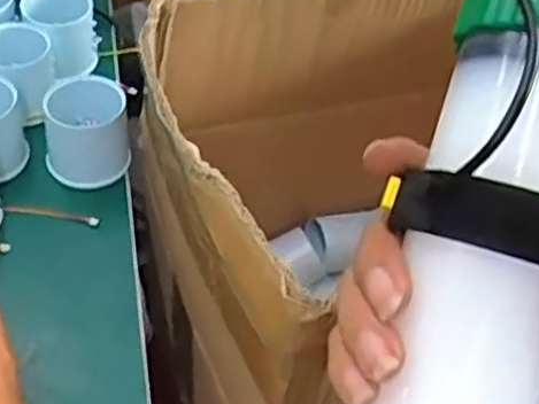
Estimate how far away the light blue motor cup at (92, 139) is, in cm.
49.4
